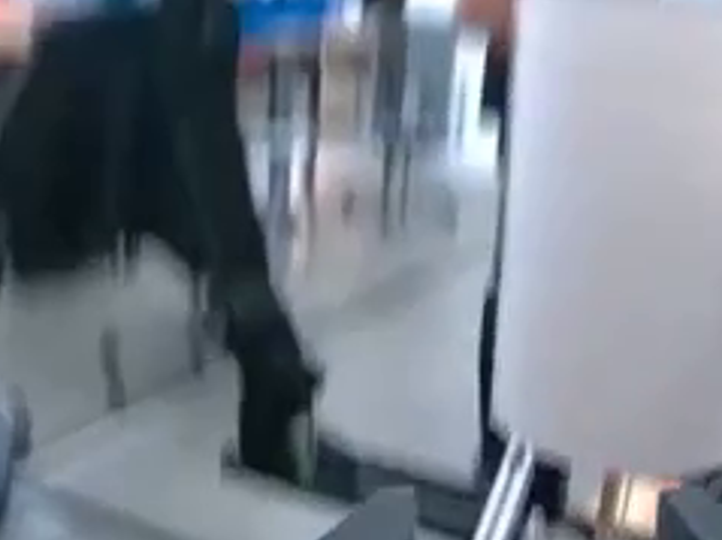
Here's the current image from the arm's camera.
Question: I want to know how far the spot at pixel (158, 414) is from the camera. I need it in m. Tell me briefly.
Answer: 3.12 meters.

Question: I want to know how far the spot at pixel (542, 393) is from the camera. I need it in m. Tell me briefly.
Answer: 0.52 meters.

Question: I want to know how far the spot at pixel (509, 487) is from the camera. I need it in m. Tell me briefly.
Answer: 0.68 meters.

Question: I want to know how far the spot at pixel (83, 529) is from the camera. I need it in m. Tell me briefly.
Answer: 2.43 meters.

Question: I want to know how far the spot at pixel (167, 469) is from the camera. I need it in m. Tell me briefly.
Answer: 2.78 meters.

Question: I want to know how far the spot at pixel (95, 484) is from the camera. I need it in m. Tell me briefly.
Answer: 2.66 meters.

